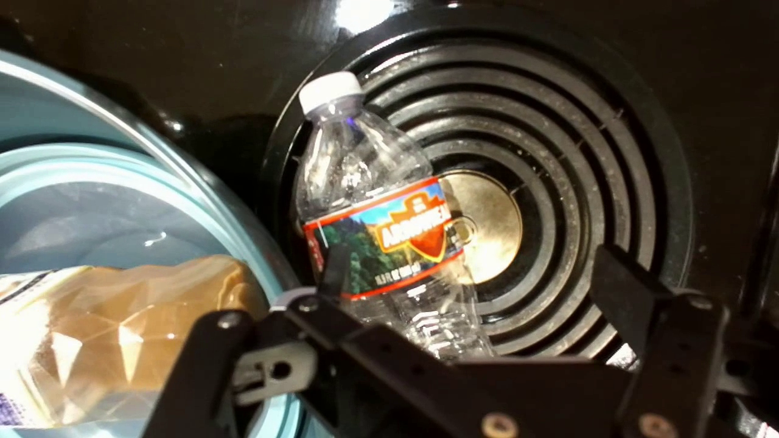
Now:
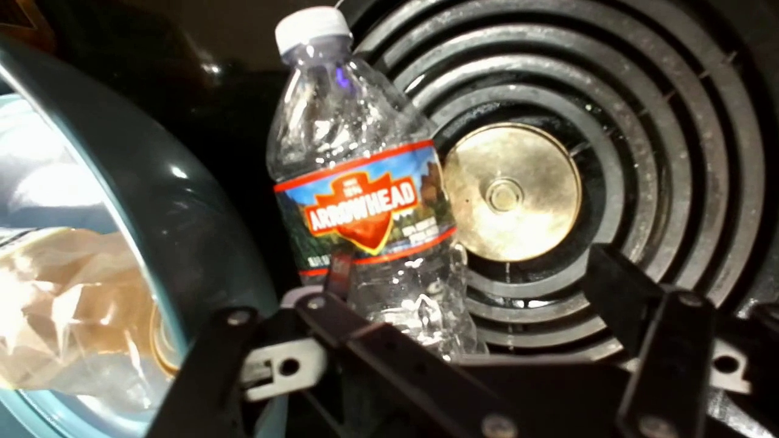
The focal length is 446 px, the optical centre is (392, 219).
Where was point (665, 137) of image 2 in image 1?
[580, 175]
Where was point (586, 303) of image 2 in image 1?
[536, 313]
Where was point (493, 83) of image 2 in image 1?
[445, 138]
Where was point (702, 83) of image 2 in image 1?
[602, 133]
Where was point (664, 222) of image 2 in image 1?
[587, 241]
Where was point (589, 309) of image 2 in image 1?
[537, 319]
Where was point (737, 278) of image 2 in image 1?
hidden
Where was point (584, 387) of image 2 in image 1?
on the gripper
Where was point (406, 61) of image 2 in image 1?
hidden
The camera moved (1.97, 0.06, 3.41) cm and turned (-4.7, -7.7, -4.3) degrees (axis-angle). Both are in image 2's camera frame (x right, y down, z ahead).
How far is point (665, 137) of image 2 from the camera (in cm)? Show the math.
In image 1: (580, 175)
Lens distortion: small
Corrected for the turn = (580, 175) rotated by (4.7, 7.7, 4.3) degrees = (662, 151)
Disparity in y = 151 − 137 = 14 px
Pixels from centre = 151 − 219 = -68 px
Depth = (focal length × move down − pixels from centre × move ahead) / disparity = (446 × 0.06 − (-68) × 3.41) / 14 = (26.76 − (-231.88)) / 14 = 258.64 / 14 = 18.5 cm
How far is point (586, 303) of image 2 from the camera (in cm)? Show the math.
In image 1: (536, 313)
Lens distortion: small
Corrected for the turn = (536, 313) rotated by (4.7, 7.7, 4.3) degrees = (596, 292)
Disparity in y = 292 − 303 = -11 px
Pixels from centre = 292 − 219 = 73 px
Depth = (focal length × move down − pixels from centre × move ahead) / disparity = (446 × 0.06 − 73 × 3.41) / (-11) = (26.76 − 248.93) / (-11) = -222.17 / (-11) = 20.2 cm
